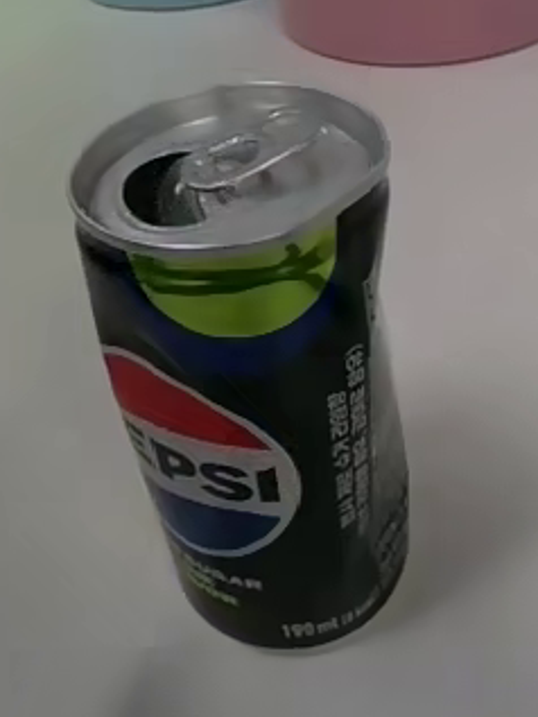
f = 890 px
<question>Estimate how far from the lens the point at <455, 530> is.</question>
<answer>approximately 21 centimeters</answer>
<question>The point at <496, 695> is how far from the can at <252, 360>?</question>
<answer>approximately 9 centimeters</answer>
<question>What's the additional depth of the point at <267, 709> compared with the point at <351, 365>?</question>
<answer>approximately 4 centimeters</answer>
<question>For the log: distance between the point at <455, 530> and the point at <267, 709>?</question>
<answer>approximately 6 centimeters</answer>
